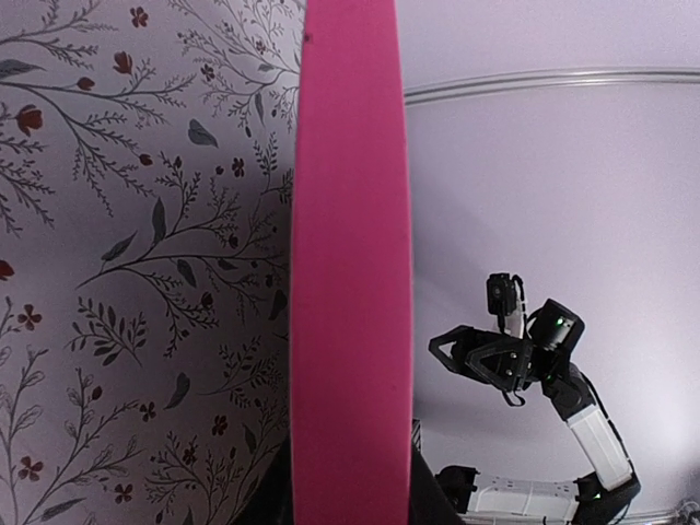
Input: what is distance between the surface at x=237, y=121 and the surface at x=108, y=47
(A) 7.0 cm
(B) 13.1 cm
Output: (B) 13.1 cm
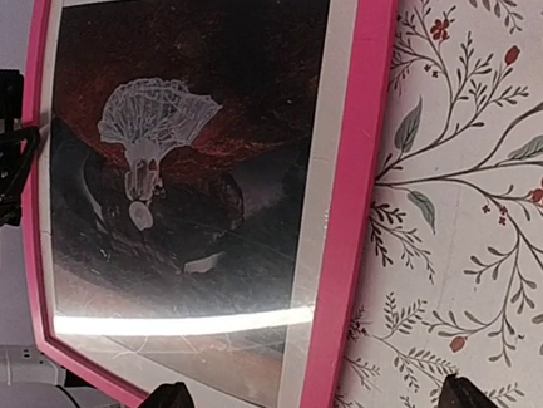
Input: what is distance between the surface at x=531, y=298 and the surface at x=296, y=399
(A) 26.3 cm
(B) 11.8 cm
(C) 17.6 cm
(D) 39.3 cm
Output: (C) 17.6 cm
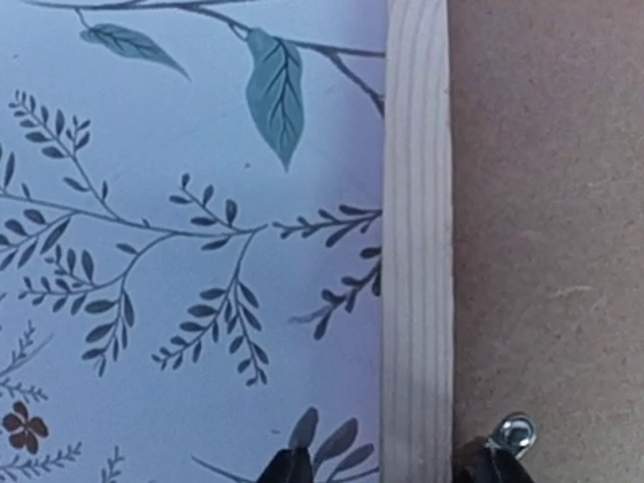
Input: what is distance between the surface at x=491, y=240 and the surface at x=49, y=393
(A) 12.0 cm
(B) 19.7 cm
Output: (A) 12.0 cm
